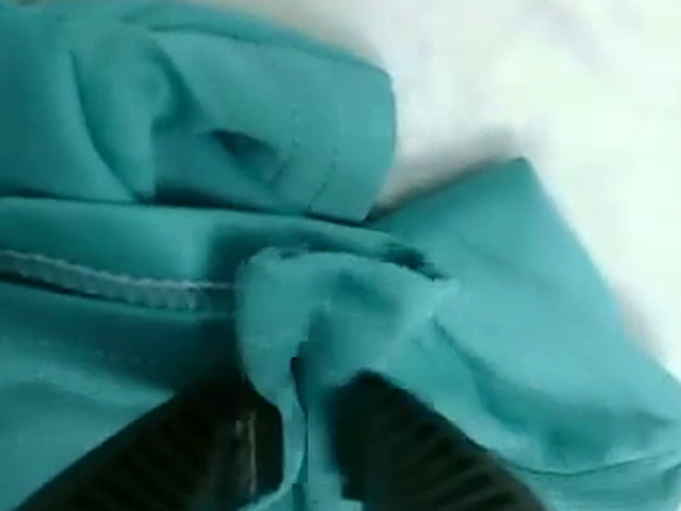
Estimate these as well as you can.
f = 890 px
i need the depth for the surface at (70, 259)
Answer in a sentence. -> The picture puts the surface at (70, 259) at a depth of 0.124 m.
what depth is the surface at (220, 304) at
Answer in a sentence. -> Measured from the camera, the surface at (220, 304) is 0.128 m away.
Which object has the greater depth, the surface at (656, 379) or the surface at (277, 97)? Answer in a sentence. -> Of the pair the surface at (656, 379) and the surface at (277, 97), the one farther out is the surface at (656, 379).
